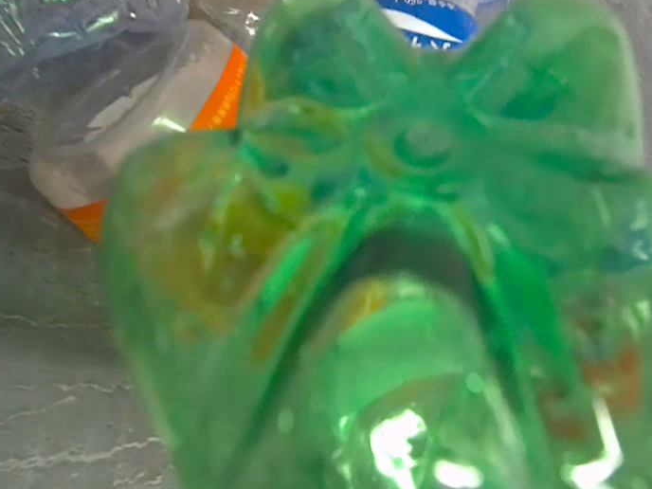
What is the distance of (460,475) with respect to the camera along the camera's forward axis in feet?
0.195

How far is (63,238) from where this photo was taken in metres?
0.202

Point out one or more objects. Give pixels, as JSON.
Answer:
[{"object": "green bottle", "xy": [430, 309]}]

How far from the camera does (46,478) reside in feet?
0.652

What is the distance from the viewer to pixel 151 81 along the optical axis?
154 millimetres

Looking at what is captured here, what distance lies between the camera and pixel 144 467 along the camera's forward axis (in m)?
0.218

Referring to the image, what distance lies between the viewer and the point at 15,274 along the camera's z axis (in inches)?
7.63
